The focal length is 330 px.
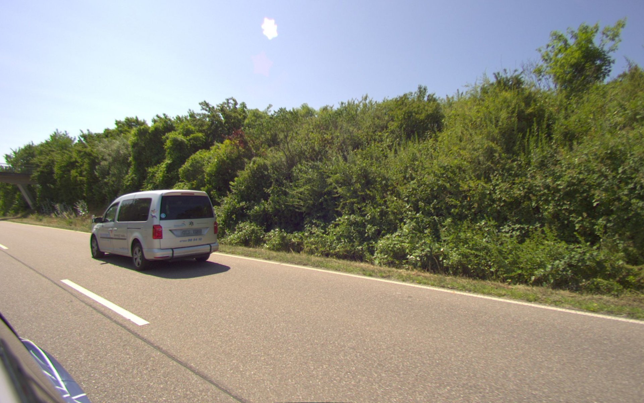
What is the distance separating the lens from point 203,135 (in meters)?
25.9

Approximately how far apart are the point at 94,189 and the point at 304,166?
24.7m

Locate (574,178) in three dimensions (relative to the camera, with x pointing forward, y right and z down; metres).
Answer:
(7.60, 5.84, -0.49)

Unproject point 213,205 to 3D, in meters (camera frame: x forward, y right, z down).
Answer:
(6.26, -1.94, 0.09)

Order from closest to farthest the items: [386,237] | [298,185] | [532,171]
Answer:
[532,171]
[386,237]
[298,185]

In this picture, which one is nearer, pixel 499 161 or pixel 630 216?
pixel 630 216

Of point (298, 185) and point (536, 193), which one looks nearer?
point (536, 193)

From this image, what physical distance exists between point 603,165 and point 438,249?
3.98 metres

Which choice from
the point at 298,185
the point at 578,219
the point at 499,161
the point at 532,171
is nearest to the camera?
the point at 578,219

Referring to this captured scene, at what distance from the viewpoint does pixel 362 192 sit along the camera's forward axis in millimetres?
11381

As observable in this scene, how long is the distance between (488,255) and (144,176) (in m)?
25.4

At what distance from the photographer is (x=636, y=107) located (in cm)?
807

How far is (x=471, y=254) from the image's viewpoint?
781 cm

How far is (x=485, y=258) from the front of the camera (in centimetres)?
786

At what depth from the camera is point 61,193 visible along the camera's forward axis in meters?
35.7

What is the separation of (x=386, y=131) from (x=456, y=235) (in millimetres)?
7688

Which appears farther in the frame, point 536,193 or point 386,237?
point 386,237

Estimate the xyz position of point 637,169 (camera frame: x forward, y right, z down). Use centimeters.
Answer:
(692, 663, -62)

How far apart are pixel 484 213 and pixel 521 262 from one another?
1.88 metres

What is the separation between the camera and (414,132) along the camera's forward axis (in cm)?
1419

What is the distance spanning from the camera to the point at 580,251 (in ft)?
22.1

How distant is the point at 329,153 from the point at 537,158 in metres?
6.93

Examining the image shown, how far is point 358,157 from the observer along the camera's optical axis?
1216 cm
